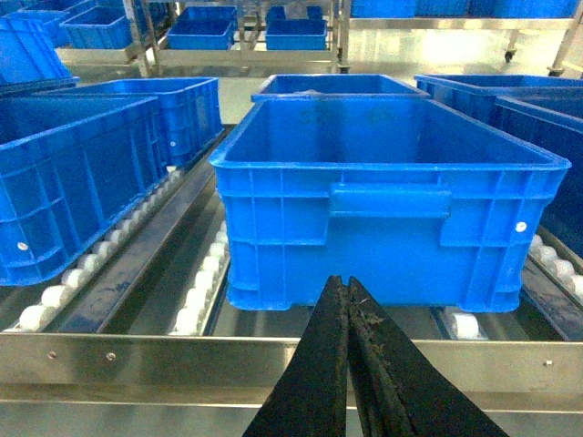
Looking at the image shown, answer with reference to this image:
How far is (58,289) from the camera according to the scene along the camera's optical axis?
43.6 centimetres

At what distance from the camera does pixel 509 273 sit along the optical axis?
0.367 meters

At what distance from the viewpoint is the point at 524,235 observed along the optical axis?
345mm

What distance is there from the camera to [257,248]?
1.155 feet

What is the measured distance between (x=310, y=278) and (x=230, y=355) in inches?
4.18

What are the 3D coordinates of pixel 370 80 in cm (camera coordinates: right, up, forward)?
(19.8, 39.9, 100.4)

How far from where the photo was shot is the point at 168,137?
79.7 cm

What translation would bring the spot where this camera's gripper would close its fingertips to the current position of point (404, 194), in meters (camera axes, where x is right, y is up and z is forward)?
(0.080, 0.049, 0.208)

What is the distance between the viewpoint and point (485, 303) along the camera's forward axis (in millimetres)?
382

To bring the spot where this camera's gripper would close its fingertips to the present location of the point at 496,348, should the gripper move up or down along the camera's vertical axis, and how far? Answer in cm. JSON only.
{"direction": "down", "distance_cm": 8.9}

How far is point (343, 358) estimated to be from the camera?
72mm

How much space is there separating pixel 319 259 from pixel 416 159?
47.3 centimetres

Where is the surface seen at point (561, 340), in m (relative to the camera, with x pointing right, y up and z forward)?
(0.246, -0.109, 0.339)

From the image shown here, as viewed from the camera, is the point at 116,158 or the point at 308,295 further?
the point at 116,158

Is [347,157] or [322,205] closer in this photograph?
[322,205]

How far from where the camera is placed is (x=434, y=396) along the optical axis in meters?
0.061

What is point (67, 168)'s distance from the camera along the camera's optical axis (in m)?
0.460

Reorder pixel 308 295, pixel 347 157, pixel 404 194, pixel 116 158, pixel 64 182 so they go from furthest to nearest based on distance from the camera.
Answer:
pixel 347 157 → pixel 116 158 → pixel 64 182 → pixel 308 295 → pixel 404 194

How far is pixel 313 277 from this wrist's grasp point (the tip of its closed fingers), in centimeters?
27.2

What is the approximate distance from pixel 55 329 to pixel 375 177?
38.5 centimetres

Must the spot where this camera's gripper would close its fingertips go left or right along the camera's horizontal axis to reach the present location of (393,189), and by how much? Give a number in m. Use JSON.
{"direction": "right", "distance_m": 0.072}

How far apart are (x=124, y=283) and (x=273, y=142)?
0.429m

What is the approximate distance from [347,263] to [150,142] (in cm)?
51.8

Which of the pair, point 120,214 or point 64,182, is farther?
point 120,214

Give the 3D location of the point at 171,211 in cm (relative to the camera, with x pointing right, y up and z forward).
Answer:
(-20.5, 2.1, 58.9)

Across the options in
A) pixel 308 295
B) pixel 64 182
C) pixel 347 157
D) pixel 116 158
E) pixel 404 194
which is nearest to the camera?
pixel 404 194

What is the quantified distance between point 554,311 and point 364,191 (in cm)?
23.8
